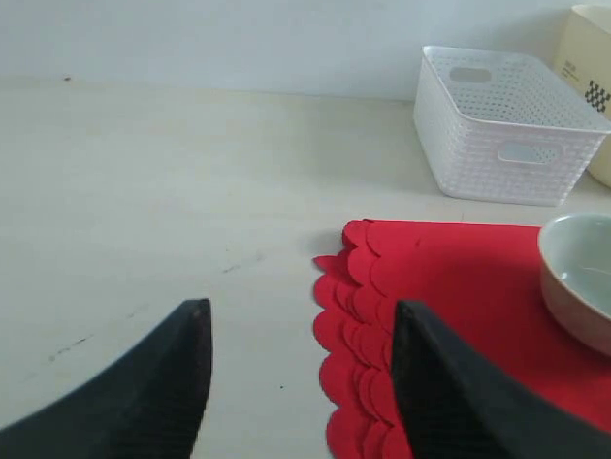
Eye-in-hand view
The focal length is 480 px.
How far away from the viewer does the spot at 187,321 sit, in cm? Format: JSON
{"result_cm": 10}
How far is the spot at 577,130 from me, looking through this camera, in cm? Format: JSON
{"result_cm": 42}
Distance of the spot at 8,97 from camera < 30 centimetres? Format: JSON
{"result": false}
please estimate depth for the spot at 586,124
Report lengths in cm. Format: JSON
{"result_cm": 46}
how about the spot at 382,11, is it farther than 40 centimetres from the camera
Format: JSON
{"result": true}
